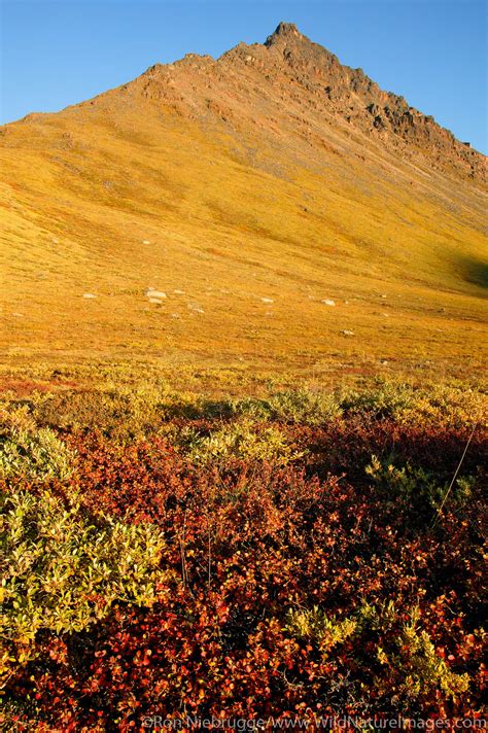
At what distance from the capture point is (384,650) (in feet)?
14.5

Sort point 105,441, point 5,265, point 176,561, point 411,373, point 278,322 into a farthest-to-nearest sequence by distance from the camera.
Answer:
point 5,265 → point 278,322 → point 411,373 → point 105,441 → point 176,561

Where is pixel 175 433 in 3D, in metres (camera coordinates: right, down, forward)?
(-1.72, 1.69, 10.06)

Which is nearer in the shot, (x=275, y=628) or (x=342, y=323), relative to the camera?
(x=275, y=628)

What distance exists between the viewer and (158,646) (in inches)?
173

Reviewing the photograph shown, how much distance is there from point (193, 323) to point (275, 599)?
3041 cm

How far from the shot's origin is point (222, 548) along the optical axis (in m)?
5.99

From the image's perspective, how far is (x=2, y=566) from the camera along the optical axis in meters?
4.95

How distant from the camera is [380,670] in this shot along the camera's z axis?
427 cm

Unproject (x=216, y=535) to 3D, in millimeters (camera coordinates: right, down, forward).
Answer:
(-413, 2562, 6070)

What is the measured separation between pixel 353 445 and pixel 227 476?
328 centimetres

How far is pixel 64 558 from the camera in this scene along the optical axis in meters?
4.98

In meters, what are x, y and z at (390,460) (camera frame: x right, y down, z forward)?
(3.04, 1.95, 8.30)

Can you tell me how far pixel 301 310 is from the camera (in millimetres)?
45281

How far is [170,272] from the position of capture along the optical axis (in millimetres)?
55281

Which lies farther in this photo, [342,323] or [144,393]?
[342,323]

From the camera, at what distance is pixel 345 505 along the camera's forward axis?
23.2ft

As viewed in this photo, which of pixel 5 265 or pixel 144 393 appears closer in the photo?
pixel 144 393

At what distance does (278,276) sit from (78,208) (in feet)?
131

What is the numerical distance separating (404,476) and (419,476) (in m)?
0.41

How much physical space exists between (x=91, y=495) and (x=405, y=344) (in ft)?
101

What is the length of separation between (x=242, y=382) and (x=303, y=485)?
1107 centimetres

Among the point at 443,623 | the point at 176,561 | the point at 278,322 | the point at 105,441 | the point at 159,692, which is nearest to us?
the point at 159,692
